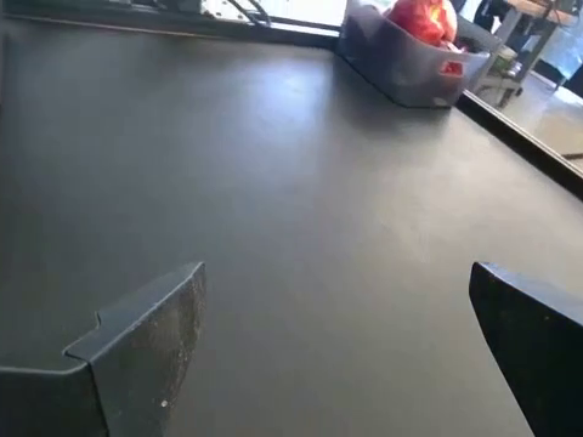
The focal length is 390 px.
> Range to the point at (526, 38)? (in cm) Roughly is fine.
320 centimetres
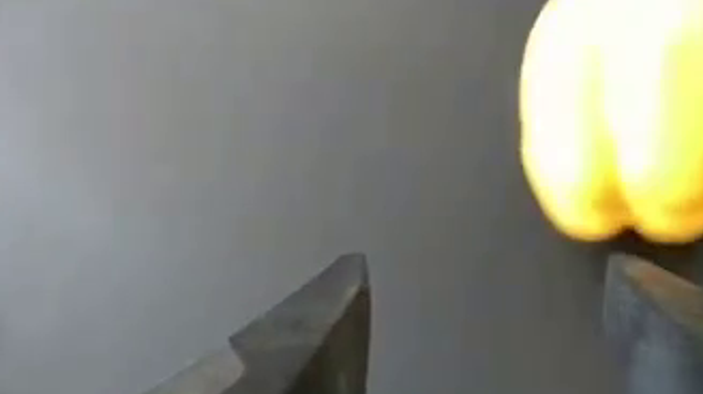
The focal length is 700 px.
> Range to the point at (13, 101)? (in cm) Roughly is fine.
40 centimetres
